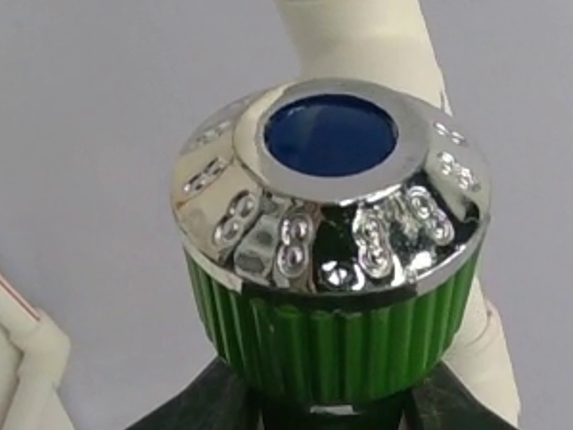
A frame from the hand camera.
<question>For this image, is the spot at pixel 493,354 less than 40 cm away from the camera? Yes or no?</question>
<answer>yes</answer>
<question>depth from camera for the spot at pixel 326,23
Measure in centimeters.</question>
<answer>17.3 cm</answer>
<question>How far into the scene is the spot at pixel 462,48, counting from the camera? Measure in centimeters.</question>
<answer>48.9 cm</answer>
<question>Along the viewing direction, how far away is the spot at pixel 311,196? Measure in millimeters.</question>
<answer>89 mm</answer>
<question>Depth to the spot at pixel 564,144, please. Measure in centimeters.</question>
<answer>49.5 cm</answer>
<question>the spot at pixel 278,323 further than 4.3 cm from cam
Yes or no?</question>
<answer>yes</answer>
